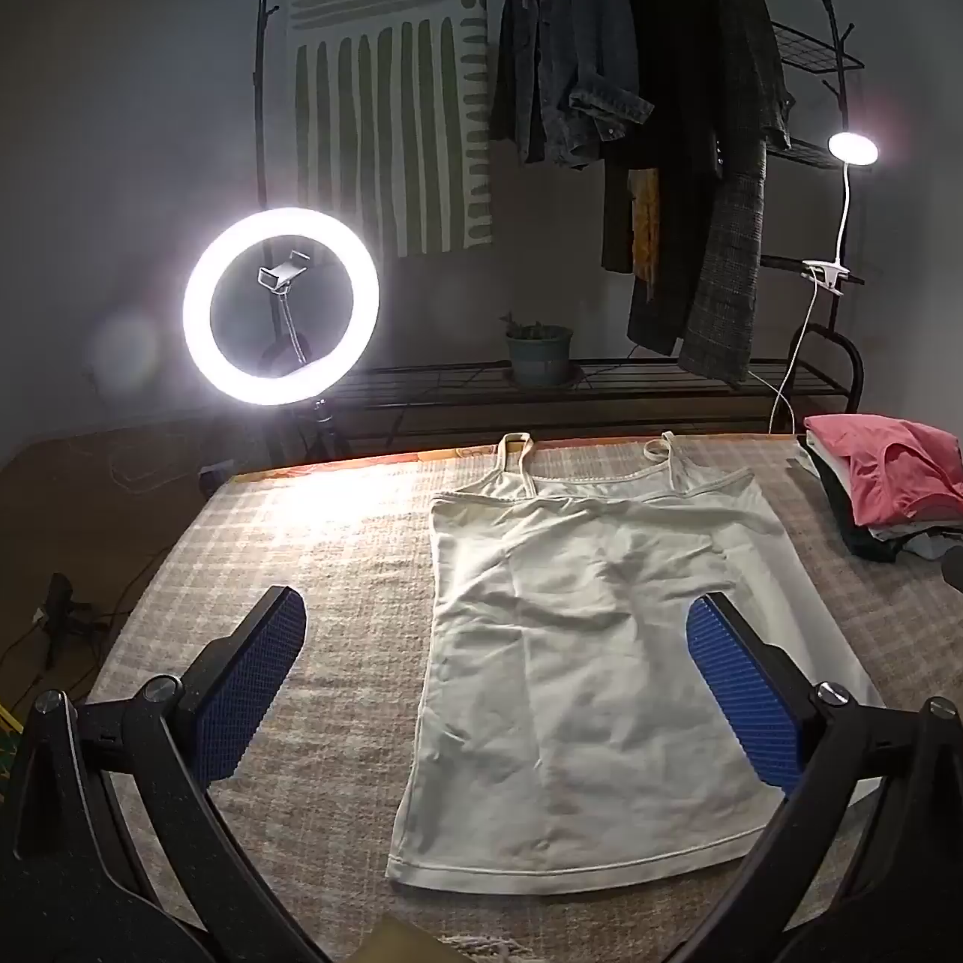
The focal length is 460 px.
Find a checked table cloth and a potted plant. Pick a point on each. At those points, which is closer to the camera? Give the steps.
Checked table cloth: at (340, 587), depth ≈ 41.1 cm
Potted plant: at (538, 347), depth ≈ 96.8 cm
Compare the depths: 41.1 < 96.8
Answer: checked table cloth
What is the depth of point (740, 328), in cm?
73.5
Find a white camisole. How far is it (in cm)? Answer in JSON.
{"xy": [586, 664], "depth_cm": 30.5}
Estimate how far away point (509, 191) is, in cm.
126.8
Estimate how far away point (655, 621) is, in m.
0.335
